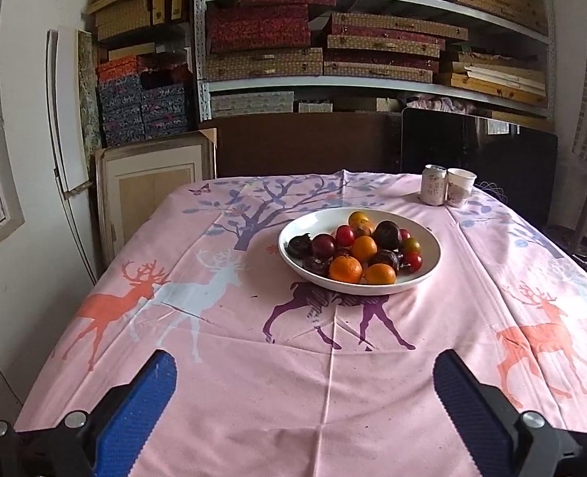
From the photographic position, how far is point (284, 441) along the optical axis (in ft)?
0.747

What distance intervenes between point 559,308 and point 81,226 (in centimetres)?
182.5

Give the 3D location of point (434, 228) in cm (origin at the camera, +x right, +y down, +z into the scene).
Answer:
(28.6, -2.4, 60.0)

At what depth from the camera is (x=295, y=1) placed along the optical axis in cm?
106.8

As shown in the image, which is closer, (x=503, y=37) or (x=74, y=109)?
(x=74, y=109)

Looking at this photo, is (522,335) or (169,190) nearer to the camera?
(522,335)

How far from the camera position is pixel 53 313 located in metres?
1.121

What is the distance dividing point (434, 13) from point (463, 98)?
59.3 centimetres

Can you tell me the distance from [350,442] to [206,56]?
1.532 metres

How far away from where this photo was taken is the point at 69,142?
3.997 ft

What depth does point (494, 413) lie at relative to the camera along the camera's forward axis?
2.45 inches

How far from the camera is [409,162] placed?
4.497 feet

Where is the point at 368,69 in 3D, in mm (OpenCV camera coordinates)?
(341, -797, 1304)

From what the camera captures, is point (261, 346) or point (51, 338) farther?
point (51, 338)

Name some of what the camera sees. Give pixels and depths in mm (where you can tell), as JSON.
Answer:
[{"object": "pink deer-print cloth", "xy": [324, 390], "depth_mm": 281}, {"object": "paper cup", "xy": [461, 187], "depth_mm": 677}, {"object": "drink can", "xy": [433, 184], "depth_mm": 697}, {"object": "white oval bowl", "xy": [294, 257]}]

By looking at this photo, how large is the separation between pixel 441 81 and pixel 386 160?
0.517 m

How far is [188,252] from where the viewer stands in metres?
0.528

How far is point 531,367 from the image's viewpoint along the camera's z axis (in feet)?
0.861
